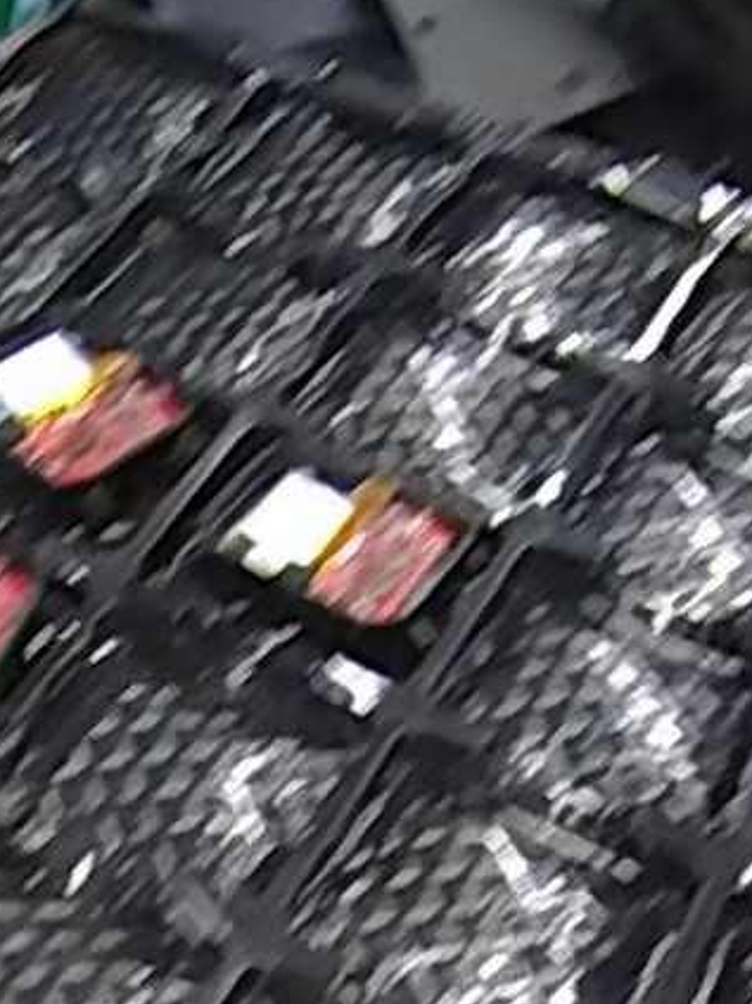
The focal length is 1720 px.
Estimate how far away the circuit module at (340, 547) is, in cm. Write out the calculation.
Edges: (255, 501), (432, 590)
Physical size ≈ 3.6 cm
Size in pixels = √((432 - 255)² + (590 - 501)²) = 198 px
Distance from the camera = focal length × physical size / size in pixels = 1720 × 3.6 / 198 = 31.3 cm
